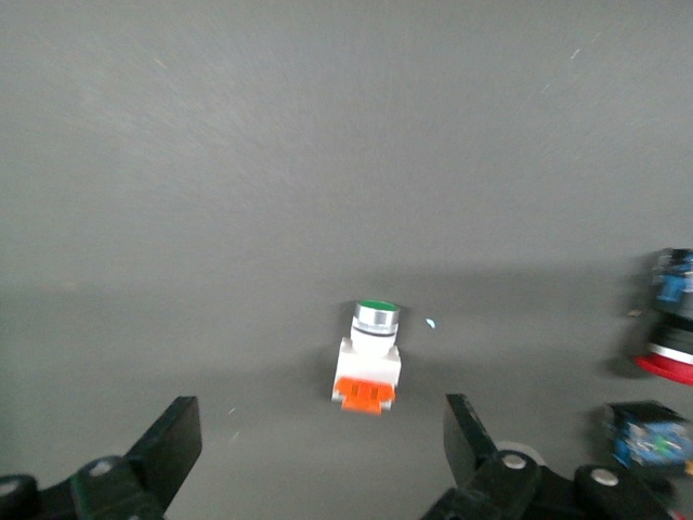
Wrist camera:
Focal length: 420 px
A straight line from the white green-capped button at (x=368, y=358) to the surface at (x=357, y=27) would be 19.1 cm long.
A straight line from the surface at (x=327, y=497) to the surface at (x=42, y=165) would be 28.4 cm long.
A straight line from the surface at (x=663, y=242) to the surface at (x=446, y=295) would be 13.7 cm long.
A straight line from the surface at (x=426, y=495) to the surface at (x=175, y=81) would be 31.2 cm long.
Relative to the camera, the white green-capped button at (x=368, y=358) sits at a depth of 24.5 cm.
Relative to the camera, the surface at (x=327, y=497) sits at a depth of 28.9 cm.
